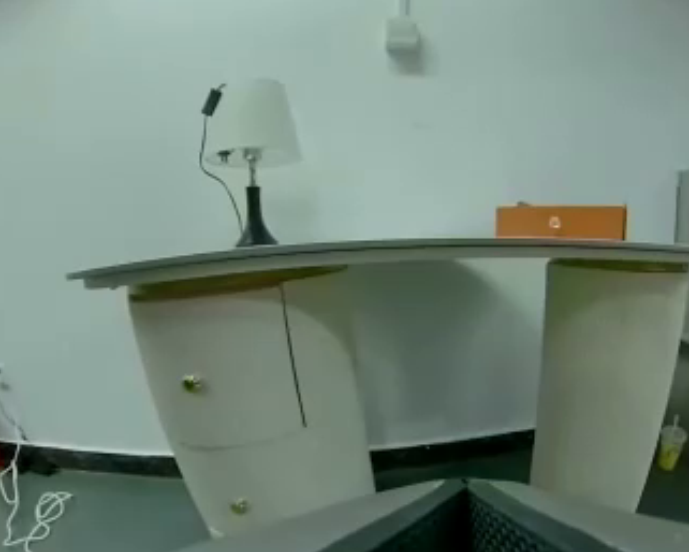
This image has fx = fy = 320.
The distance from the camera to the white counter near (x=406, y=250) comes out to 383 millimeters.
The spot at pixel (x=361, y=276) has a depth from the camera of 921 millimeters.
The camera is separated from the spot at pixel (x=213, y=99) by 732 millimeters.
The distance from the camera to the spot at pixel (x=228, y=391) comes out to 452 millimeters.
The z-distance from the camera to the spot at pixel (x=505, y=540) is 63 millimeters.
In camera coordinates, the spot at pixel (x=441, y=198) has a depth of 887 millimeters.
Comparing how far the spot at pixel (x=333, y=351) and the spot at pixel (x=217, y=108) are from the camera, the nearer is the spot at pixel (x=333, y=351).
